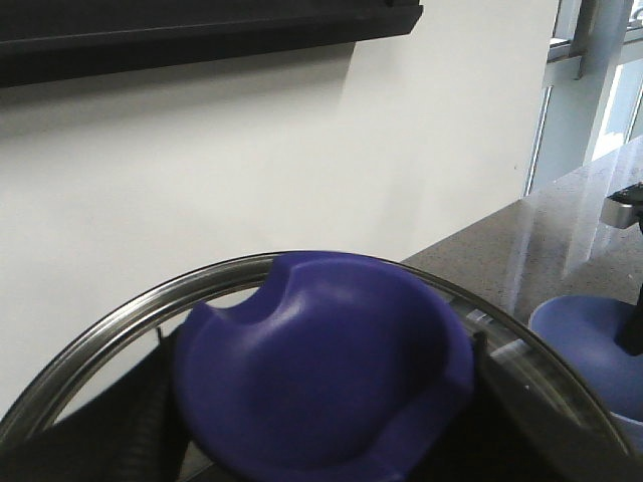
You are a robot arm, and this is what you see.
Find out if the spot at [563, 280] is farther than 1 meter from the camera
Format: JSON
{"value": false}
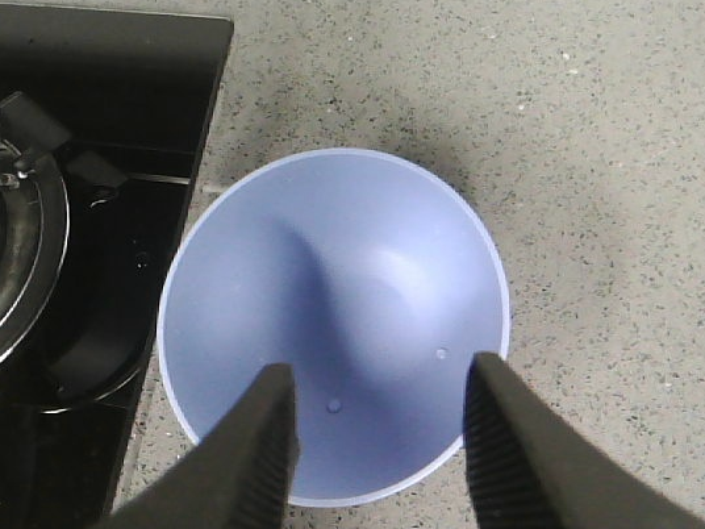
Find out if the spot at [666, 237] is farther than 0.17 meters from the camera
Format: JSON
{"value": true}
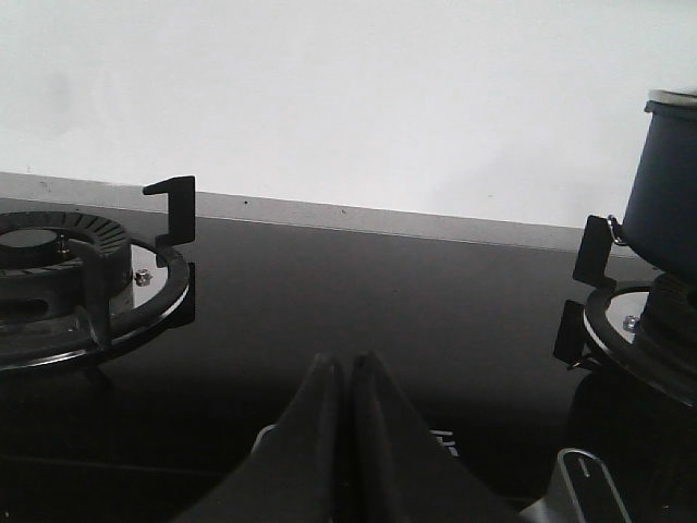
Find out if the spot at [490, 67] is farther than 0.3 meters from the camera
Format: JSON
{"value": true}
